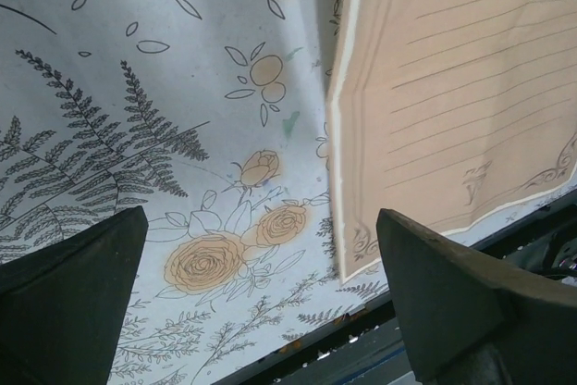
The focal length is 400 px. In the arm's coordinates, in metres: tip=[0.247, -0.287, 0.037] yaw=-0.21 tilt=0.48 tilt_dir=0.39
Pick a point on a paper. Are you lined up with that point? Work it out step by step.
Paper: pixel (492, 26)
Where the gripper would land: (235, 179)
Offset right in the image ≈ 0.121 m
Offset up in the image ≈ 0.051 m
Image right, in the arm's axes = (cos(yaw), sin(yaw)) = (cos(-0.21), sin(-0.21)) = (0.978, -0.208)
Image up, in the arm's axes = (-sin(yaw), cos(yaw)) = (0.208, 0.978)
Move = offset right × image right + offset up × image up = 0.121 × (0.978, -0.208) + 0.051 × (0.208, 0.978) = (0.129, 0.025) m
New position = tip + move = (0.247, -0.287) + (0.129, 0.025) = (0.376, -0.262) m
Distance to move = √(0.129² + 0.025²) = 0.131 m
Lined up (within 0.02 m)? 0.131 ≥ 0.02, so no
